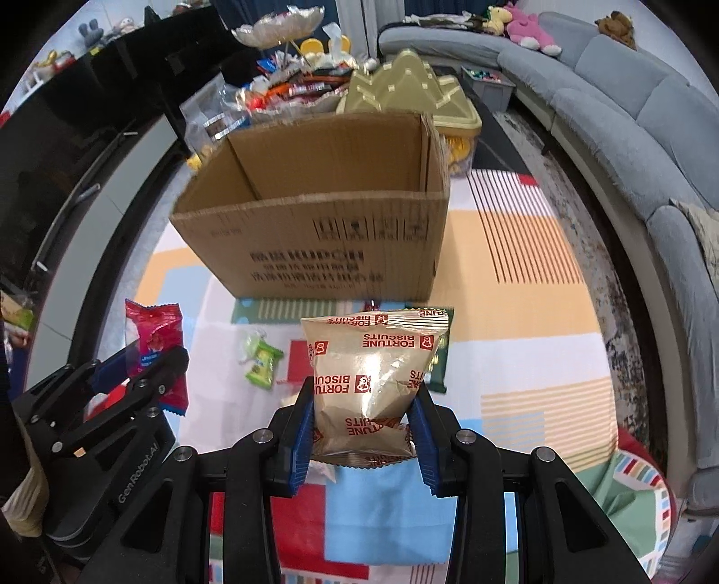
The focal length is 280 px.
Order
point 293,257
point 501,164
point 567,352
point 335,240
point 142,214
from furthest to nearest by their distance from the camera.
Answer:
point 142,214, point 501,164, point 567,352, point 293,257, point 335,240

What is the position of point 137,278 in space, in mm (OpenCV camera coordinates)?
(-1038, -142, 956)

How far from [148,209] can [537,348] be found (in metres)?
1.781

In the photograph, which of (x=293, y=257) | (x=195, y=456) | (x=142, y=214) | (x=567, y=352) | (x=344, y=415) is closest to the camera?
(x=195, y=456)

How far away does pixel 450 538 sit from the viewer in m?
0.193

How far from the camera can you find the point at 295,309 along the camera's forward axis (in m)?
0.317

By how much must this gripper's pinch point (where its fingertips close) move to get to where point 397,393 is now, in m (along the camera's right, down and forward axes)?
(0.011, -0.006, -0.032)

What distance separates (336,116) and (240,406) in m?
0.332

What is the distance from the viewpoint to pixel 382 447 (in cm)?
9.2

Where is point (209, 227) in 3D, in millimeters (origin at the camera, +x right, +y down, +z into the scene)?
(-129, -69, 200)

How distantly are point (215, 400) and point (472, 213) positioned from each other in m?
0.414

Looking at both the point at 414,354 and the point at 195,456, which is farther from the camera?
the point at 414,354

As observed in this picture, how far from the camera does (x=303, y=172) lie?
310mm

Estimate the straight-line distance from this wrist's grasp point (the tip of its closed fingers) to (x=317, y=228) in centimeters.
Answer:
12.4

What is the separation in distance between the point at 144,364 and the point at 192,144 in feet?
1.744

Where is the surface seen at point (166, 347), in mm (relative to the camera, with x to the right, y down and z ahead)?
(-120, 23, 137)

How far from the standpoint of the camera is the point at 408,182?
0.313 m

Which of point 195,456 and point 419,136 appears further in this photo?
point 419,136

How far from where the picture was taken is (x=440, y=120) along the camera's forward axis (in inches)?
11.78

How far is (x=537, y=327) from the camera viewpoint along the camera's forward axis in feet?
0.905

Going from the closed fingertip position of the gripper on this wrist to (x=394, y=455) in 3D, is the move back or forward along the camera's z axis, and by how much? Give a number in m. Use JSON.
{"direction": "back", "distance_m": 0.032}

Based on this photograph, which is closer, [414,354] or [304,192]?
[414,354]

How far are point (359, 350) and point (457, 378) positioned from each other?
19.3 cm

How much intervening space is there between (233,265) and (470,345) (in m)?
0.258

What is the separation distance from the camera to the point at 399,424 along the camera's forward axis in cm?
9.6

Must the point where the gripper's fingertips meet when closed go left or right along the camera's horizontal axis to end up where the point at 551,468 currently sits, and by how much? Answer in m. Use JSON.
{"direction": "right", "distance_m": 0.051}

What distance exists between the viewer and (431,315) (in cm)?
11.8
